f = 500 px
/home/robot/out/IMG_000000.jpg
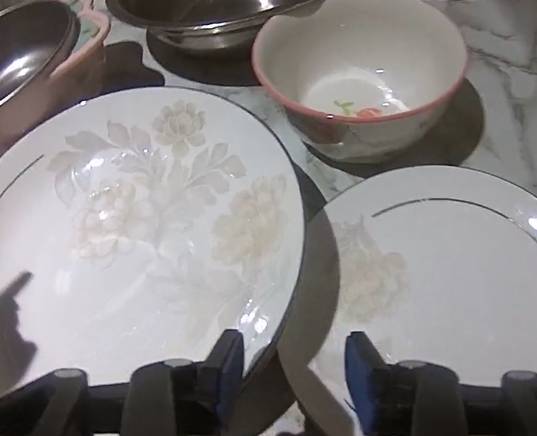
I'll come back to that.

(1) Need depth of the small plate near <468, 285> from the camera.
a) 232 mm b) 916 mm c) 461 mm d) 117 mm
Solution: a) 232 mm
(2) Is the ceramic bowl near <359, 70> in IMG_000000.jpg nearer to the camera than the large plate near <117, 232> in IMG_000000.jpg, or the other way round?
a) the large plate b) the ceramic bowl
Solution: a) the large plate
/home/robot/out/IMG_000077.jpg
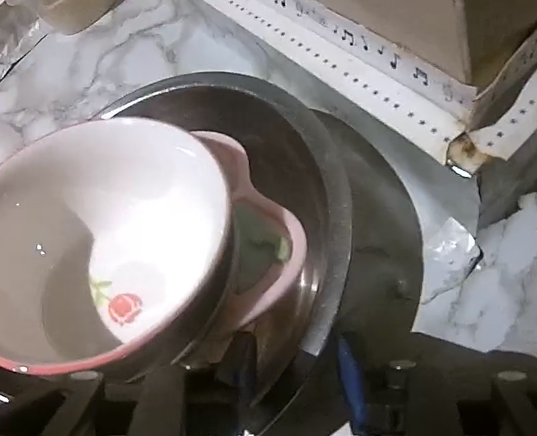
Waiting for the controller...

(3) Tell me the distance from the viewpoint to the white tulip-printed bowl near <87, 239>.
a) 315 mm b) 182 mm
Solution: b) 182 mm
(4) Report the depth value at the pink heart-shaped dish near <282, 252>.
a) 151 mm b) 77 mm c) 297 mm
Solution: a) 151 mm
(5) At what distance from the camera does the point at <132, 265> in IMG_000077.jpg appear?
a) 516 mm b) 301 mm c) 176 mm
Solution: c) 176 mm
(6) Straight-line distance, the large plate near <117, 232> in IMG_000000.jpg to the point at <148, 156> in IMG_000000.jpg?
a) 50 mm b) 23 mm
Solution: a) 50 mm
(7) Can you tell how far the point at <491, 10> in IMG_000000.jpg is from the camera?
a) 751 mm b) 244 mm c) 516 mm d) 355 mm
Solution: d) 355 mm
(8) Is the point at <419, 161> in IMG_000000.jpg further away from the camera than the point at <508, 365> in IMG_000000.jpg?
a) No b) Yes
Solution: b) Yes
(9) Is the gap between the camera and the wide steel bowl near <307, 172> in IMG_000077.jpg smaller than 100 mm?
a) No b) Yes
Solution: a) No
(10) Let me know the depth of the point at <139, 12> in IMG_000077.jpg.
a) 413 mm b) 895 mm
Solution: a) 413 mm
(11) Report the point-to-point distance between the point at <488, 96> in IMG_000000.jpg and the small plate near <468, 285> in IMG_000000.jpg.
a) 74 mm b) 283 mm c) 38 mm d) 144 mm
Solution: d) 144 mm
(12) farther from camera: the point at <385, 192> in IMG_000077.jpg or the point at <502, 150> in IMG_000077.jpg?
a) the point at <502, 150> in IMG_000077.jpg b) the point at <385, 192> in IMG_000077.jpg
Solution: b) the point at <385, 192> in IMG_000077.jpg
